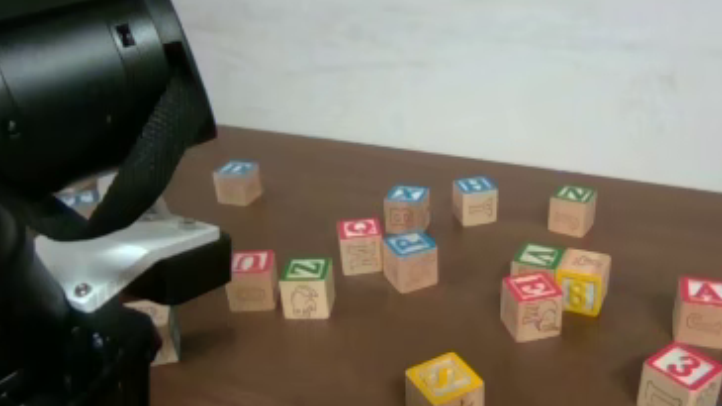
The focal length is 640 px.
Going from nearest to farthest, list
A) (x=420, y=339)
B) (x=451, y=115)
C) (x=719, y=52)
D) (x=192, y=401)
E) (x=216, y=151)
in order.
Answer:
(x=192, y=401)
(x=420, y=339)
(x=719, y=52)
(x=451, y=115)
(x=216, y=151)

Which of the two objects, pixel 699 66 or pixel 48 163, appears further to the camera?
pixel 699 66

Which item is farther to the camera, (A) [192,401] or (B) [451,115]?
(B) [451,115]

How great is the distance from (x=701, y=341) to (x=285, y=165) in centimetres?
44.3

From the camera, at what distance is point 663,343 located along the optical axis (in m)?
0.375

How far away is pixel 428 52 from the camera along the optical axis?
2.110 feet

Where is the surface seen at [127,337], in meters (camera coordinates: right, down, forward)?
(-0.081, 0.047, 0.232)

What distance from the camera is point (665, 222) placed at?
1.682ft

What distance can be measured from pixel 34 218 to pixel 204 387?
20.9 cm

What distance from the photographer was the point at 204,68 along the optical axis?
794 millimetres

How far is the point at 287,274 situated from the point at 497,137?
1.005 ft

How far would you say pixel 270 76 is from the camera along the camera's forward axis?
0.750 metres

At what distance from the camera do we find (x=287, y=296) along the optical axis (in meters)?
0.427

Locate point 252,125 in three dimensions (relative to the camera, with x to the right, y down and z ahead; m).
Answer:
(-0.128, -0.091, 0.795)

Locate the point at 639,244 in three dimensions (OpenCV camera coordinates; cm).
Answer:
(21.9, 3.2, 48.3)

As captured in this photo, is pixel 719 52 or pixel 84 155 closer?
pixel 84 155

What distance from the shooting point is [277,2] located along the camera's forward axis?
706 mm

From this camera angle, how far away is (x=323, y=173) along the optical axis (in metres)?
0.656

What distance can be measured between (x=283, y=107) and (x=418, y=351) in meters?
0.437

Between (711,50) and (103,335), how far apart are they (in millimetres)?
508

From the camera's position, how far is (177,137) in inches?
7.72

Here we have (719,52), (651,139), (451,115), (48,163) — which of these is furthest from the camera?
(451,115)

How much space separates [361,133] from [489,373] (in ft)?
1.327
